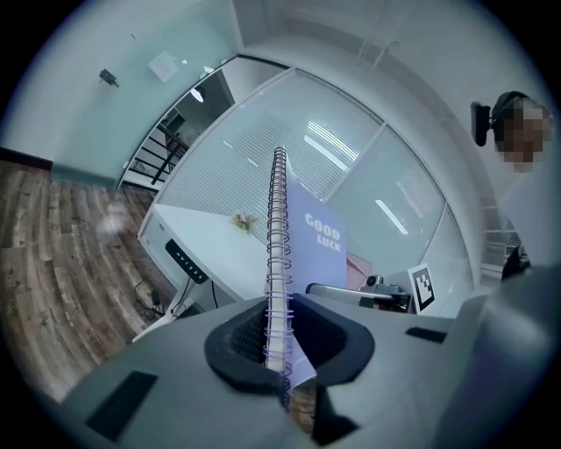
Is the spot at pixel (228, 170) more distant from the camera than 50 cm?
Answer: Yep.
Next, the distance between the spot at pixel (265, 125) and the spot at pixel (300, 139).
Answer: 30.9 cm.
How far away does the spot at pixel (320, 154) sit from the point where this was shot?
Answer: 90.1 cm.
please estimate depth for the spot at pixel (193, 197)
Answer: 89.0 cm.
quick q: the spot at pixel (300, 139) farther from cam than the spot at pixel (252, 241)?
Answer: Yep.
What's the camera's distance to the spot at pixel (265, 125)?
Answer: 90.1 cm.
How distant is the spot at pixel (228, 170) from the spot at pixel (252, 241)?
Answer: 57.3 cm.
